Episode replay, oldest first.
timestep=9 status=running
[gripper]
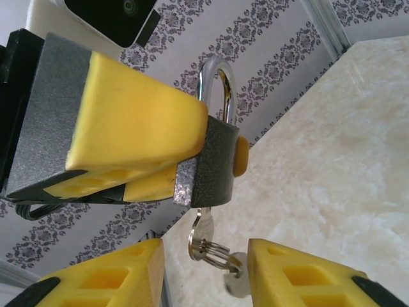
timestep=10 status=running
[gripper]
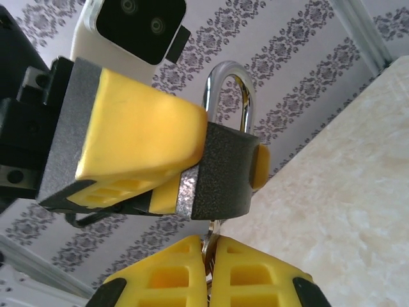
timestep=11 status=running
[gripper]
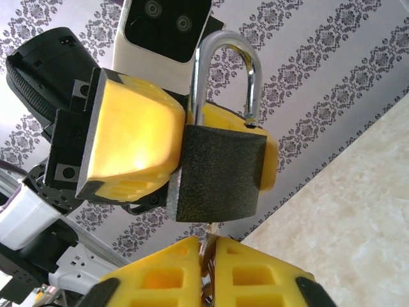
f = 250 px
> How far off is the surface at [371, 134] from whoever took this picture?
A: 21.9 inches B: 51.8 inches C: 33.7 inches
A: 21.9 inches
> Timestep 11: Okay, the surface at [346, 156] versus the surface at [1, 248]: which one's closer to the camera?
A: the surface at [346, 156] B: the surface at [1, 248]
B: the surface at [1, 248]
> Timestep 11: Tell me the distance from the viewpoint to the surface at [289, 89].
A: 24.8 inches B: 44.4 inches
A: 24.8 inches
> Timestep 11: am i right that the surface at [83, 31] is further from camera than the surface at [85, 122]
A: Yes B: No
A: Yes
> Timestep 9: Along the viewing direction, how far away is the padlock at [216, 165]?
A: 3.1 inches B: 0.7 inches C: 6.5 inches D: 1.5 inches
A: 3.1 inches
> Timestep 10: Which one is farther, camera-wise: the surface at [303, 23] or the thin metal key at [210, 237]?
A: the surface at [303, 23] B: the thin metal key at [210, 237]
A: the surface at [303, 23]
